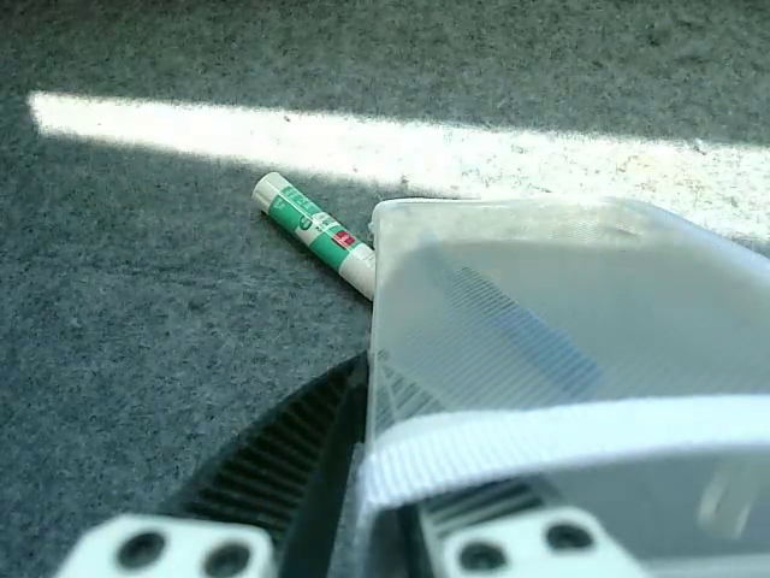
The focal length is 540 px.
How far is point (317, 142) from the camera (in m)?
0.290
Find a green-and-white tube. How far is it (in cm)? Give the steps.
Pixel: (315, 231)
Opposite edges: (308, 248), (332, 218)
Size in pixels = √((332 − 308)² + (248 − 218)²) = 38 px
Real size ≈ 1.9 cm
Depth = focal length × real size / size in pixels = 540 × 1.9 / 38 = 27.0 cm
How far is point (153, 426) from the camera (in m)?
0.265
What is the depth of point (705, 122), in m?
0.282
